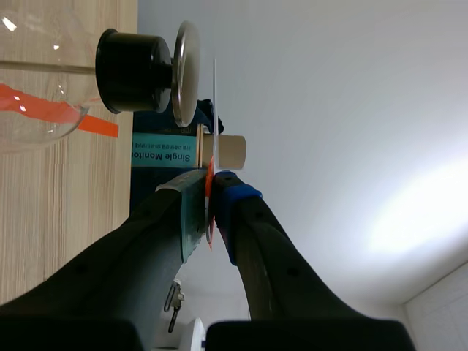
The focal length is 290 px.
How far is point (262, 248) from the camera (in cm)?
7.4
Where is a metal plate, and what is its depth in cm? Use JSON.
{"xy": [186, 62], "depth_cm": 12.4}
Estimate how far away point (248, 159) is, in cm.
125.5
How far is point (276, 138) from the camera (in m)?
1.17
